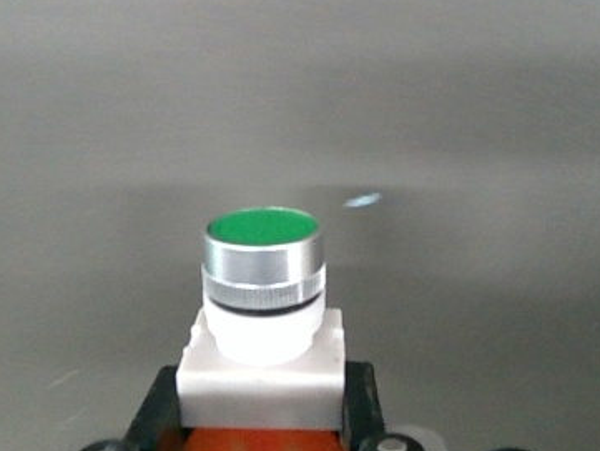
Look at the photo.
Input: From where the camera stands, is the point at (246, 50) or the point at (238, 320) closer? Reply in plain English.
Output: The point at (238, 320) is nearer the lens.
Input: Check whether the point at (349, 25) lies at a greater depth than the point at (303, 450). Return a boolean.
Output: true
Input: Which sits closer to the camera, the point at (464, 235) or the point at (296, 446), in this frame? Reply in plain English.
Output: The point at (296, 446) is closer.
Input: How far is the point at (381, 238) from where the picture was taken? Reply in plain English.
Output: It's roughly 21.2 cm from the lens.
